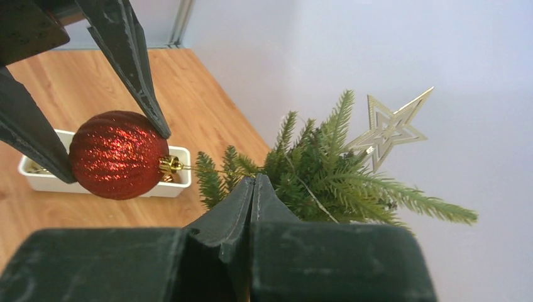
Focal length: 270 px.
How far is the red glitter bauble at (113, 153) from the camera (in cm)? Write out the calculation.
True span ≈ 5.0 cm
Opposite edges: (71, 143), (158, 164)
Apparent span = √((158 − 71)² + (164 − 143)²) = 89 px
Distance from the camera = focal length × true span ÷ apparent span = 270 × 5.0 ÷ 89 = 15.2 cm
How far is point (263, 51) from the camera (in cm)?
74.8
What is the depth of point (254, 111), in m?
0.831
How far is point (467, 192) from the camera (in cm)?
52.8
